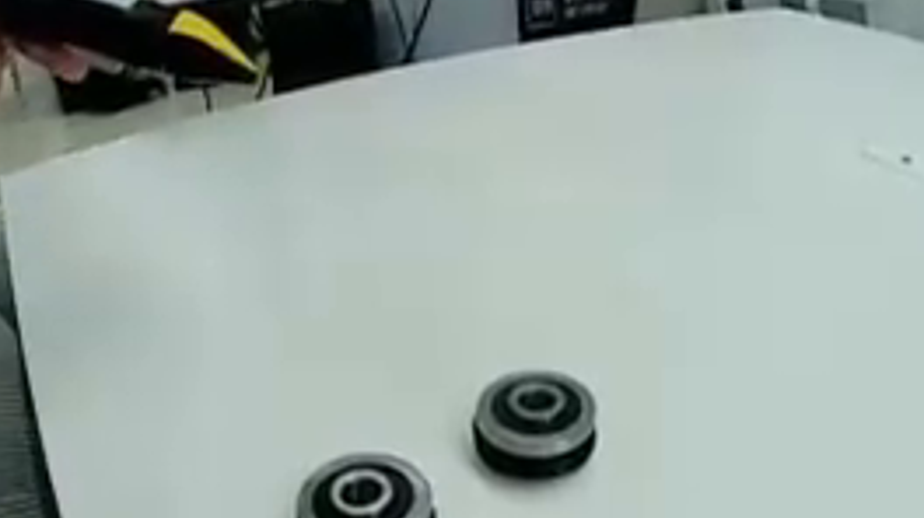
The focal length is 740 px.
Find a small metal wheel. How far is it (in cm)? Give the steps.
Location: (365, 505)
Endpoints: (295, 514), (432, 514)
Size in pixels = 432 - 295 = 137 px
Real size ~ 4.2 cm
Depth = focal length * real size / size in pixels = 740 * 4.2 / 137 = 22.7 cm
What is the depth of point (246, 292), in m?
0.38
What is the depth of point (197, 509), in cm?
24.9
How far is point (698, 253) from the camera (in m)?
0.37
